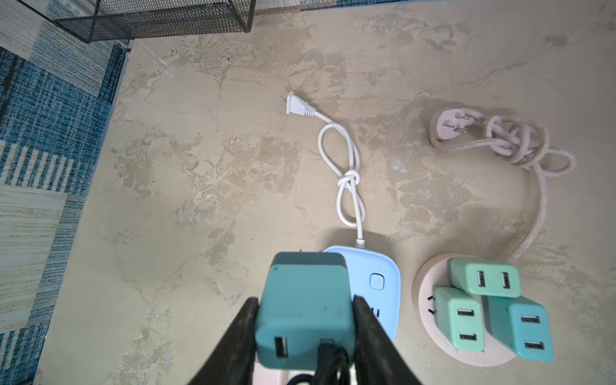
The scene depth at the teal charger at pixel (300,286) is 0.098m.
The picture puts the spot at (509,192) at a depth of 0.257m.
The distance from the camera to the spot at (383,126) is 0.306m.
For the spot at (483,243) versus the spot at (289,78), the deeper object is the spot at (289,78).
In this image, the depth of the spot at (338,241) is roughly 0.295m.
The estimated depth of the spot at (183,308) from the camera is 0.337m.
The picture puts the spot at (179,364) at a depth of 0.324m.
